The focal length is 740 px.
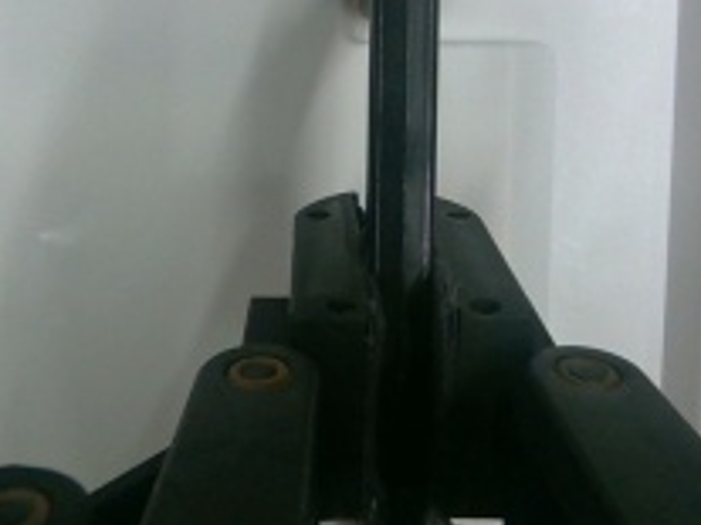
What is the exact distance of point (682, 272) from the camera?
0.621 feet

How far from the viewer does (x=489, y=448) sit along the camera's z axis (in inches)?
3.23

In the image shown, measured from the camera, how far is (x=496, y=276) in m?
0.090

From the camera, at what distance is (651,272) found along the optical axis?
19.0 centimetres

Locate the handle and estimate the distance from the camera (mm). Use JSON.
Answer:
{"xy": [404, 66], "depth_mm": 86}

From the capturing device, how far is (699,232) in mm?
187

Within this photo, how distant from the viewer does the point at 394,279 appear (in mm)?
89

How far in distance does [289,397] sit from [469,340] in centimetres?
2.1

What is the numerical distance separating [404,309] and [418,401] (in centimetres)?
1.1

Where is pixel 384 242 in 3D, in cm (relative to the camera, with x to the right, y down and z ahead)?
(0.4, -0.3, 8.9)

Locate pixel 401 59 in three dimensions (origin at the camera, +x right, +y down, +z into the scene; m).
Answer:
(0.006, -0.024, 0.086)

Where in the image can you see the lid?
(103, 82)

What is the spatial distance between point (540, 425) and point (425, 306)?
2.3cm

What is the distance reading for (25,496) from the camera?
0.198ft

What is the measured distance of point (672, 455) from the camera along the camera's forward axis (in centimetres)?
6.4
